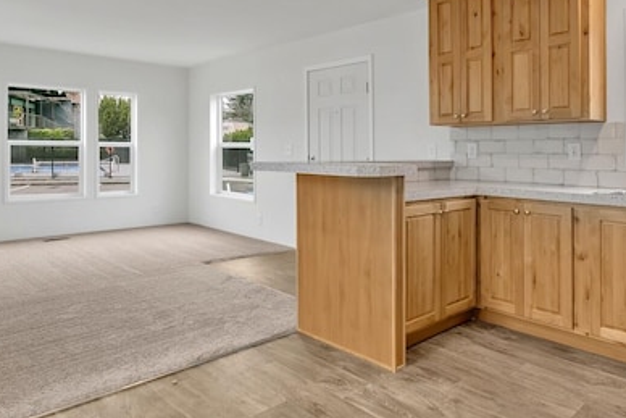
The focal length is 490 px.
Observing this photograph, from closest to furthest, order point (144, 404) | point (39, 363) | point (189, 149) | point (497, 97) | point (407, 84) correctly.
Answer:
point (144, 404) < point (39, 363) < point (497, 97) < point (407, 84) < point (189, 149)

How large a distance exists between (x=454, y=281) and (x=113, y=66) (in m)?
6.08

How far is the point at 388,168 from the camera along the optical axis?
8.15 feet

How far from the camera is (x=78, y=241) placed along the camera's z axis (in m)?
6.64

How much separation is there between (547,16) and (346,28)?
8.10 feet

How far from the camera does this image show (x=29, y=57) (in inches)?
256

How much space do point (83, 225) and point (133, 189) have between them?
0.87m

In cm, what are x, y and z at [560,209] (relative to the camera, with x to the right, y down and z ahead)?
(151, 0, 291)

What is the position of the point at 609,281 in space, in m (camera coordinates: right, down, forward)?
(1.70, 0.41, 2.76)

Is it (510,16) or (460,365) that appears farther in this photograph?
(510,16)

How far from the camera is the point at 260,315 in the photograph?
3.65 m

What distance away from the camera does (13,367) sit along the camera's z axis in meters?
2.87

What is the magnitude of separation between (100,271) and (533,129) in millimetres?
4182

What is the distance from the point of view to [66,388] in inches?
103

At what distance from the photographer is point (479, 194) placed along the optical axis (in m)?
3.29

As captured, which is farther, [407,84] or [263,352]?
[407,84]

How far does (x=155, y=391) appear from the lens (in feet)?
8.48

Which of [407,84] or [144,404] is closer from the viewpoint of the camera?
[144,404]

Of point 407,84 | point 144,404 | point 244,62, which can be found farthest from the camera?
point 244,62

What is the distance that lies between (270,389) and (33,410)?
42.7 inches

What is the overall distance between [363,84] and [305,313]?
9.03 ft

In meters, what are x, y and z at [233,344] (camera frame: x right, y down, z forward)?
(-0.48, 0.82, 3.12)

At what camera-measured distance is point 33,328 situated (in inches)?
137
